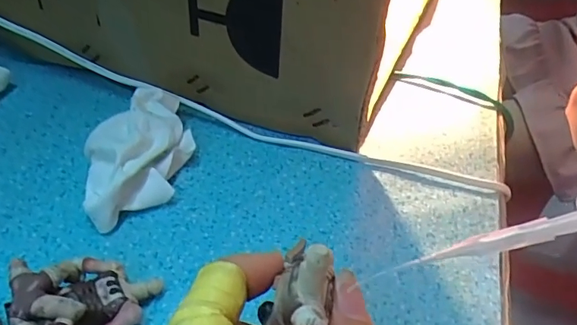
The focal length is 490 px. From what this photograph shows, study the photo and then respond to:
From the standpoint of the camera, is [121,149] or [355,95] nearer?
[121,149]

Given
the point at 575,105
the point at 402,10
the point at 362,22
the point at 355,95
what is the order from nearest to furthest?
the point at 575,105, the point at 362,22, the point at 355,95, the point at 402,10

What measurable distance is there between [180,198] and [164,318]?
0.074 metres

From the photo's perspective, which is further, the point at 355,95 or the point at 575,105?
the point at 355,95

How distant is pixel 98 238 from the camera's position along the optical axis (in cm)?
24.1

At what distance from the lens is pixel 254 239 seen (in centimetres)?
24.6

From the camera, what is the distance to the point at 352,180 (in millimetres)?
285

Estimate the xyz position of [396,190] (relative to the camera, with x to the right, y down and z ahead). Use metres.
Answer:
(0.062, 0.016, 0.281)

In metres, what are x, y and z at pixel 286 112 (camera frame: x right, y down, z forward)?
(-0.001, -0.031, 0.300)

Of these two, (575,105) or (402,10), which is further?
(402,10)

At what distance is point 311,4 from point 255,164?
9.8 cm

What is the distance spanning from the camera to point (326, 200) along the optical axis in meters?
0.271

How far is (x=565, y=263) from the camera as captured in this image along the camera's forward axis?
1216 mm

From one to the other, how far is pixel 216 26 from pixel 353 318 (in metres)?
0.189

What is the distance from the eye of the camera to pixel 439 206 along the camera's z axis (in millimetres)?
273

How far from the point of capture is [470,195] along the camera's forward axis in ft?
0.925

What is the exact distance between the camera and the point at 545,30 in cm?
88.6

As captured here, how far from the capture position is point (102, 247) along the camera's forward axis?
0.777ft

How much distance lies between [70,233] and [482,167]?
0.240 m

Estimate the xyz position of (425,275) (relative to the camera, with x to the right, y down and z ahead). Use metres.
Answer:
(0.066, 0.055, 0.236)

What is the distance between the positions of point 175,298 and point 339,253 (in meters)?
0.081

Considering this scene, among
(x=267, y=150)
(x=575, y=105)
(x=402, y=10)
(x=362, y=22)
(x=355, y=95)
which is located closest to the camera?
(x=575, y=105)

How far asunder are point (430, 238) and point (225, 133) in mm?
140
